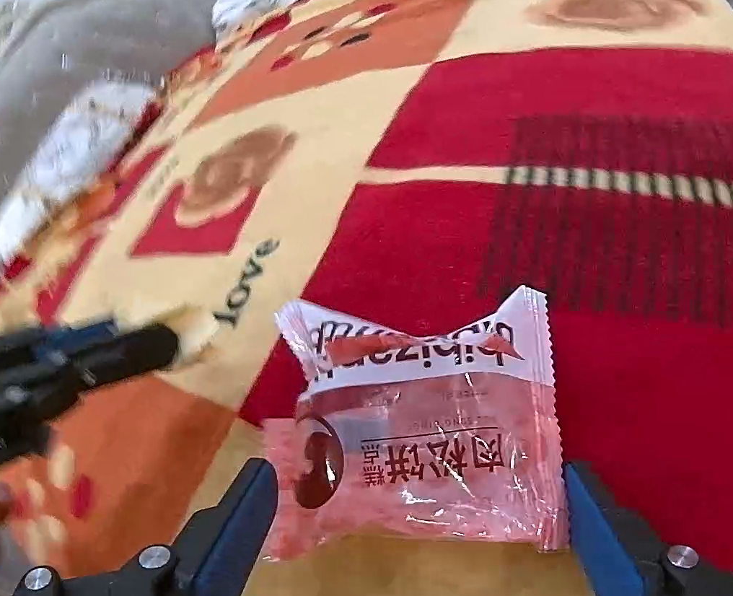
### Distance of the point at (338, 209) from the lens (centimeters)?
Around 22.4 centimeters.

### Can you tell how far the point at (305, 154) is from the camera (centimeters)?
Around 28.0 centimeters.

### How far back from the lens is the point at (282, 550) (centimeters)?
Around 11.4 centimeters.

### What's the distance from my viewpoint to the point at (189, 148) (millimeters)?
Around 429 millimeters.

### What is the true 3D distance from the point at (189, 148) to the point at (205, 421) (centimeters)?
Around 34.8 centimeters.

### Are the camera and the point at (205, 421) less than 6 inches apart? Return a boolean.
False

